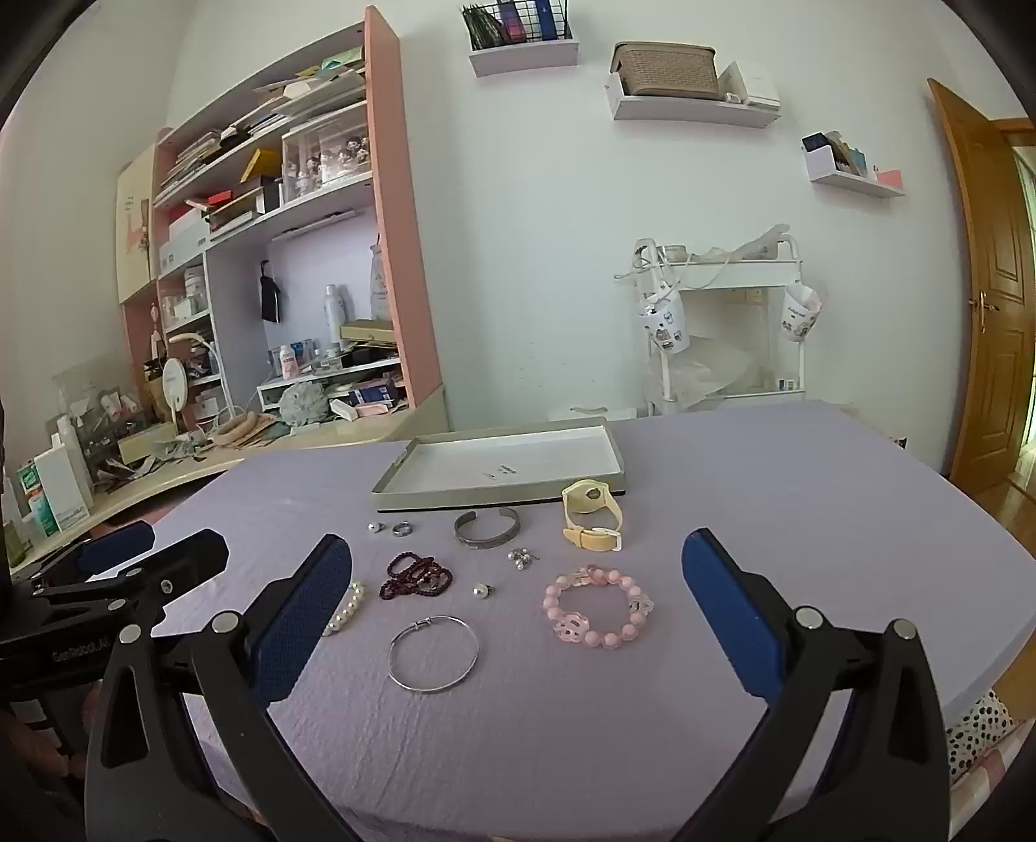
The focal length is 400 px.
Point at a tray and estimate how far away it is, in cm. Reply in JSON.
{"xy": [509, 466], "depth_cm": 54.0}
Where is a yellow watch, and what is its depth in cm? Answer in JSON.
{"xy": [588, 495], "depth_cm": 39.4}
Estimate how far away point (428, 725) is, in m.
0.192
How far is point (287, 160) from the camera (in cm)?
76.9
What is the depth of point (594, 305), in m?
1.057
